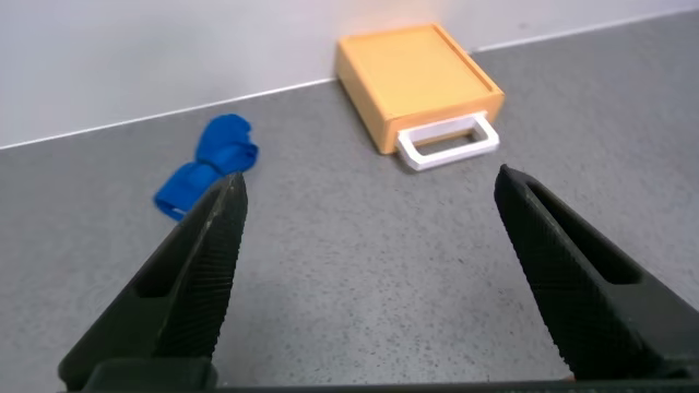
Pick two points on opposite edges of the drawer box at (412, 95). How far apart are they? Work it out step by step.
Physical size ≈ 20.8 cm
Endpoints: (358, 110), (488, 75)
Size in the image = √((488 - 358)² + (110 - 75)²) = 135 px
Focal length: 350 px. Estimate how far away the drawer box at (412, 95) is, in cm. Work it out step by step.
Distance from the camera = focal length × physical size / size in the image = 350 × 20.8 / 135 = 53.9 cm
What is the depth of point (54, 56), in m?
0.465
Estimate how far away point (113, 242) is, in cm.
45.1
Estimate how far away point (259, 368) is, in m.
0.372
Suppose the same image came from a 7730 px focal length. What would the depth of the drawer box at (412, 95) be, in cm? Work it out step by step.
Distance from the camera = focal length × physical size / size in the image = 7730 × 20.8 / 135 = 1191.0 cm
